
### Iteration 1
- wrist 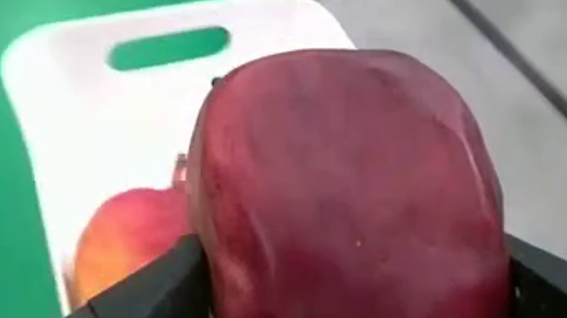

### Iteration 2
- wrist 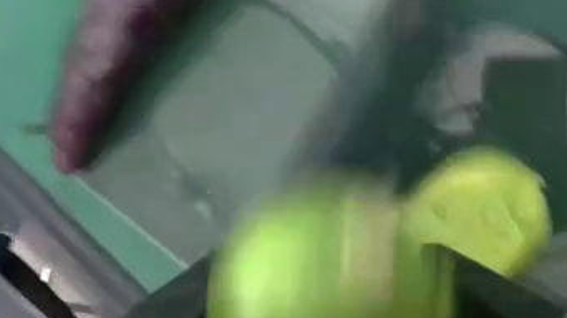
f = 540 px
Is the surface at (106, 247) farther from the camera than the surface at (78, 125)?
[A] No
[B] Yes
B

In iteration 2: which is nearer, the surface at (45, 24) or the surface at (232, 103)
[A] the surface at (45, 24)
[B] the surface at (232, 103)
B

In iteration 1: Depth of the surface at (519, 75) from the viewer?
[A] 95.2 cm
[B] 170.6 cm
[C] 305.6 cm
B

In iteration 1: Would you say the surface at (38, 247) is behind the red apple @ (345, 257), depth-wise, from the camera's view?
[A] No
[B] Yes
B

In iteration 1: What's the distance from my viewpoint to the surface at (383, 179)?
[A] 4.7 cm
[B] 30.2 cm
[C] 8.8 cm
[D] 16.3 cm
C

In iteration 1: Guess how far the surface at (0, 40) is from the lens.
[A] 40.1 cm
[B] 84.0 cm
A

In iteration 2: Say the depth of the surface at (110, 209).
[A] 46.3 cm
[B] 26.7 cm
B

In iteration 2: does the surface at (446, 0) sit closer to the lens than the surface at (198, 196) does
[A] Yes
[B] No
A

